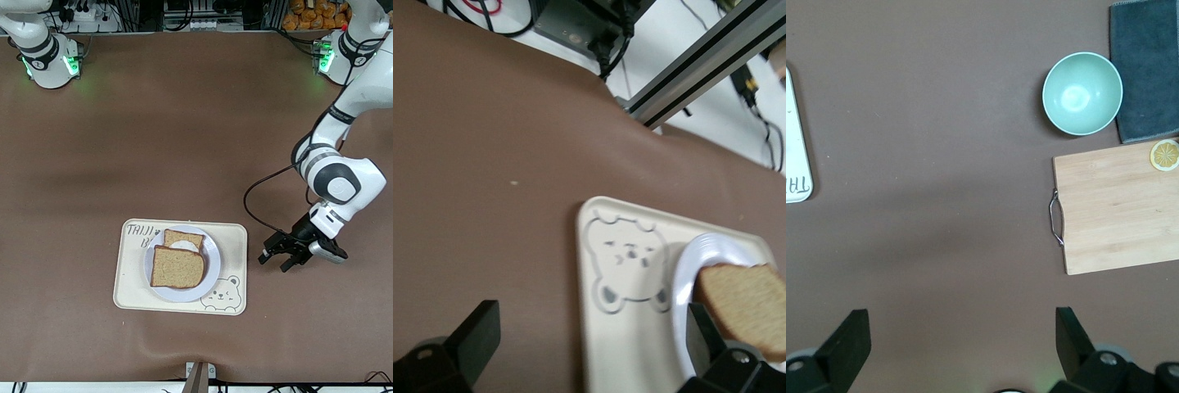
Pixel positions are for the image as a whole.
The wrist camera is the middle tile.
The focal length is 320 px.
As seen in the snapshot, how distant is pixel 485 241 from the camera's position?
246 mm

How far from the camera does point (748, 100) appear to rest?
2.687 ft

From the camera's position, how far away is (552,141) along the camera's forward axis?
1.082 ft

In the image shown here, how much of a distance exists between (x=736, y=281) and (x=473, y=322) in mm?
303

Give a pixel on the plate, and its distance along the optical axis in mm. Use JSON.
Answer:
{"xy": [684, 279], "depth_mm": 312}

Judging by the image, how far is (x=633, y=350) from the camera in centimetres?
28.1

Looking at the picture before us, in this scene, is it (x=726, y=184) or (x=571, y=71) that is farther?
(x=726, y=184)

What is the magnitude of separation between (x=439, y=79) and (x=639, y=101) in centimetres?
23.9

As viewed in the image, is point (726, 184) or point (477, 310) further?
point (726, 184)

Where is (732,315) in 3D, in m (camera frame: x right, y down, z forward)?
(0.140, 0.117, 0.298)

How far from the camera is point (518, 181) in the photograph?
28.6 cm

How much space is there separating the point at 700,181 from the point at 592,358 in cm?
32.3

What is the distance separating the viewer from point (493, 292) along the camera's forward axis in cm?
23.3

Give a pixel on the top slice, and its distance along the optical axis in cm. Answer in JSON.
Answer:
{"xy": [763, 311], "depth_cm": 32.0}

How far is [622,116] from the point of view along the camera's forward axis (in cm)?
41.3

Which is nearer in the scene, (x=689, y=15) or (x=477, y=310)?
(x=477, y=310)

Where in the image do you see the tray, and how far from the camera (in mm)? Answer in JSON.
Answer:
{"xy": [628, 352], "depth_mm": 276}

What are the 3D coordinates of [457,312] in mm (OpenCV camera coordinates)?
(-86, 77, 215)

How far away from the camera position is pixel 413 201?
0.748 ft

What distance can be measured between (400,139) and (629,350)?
250 mm
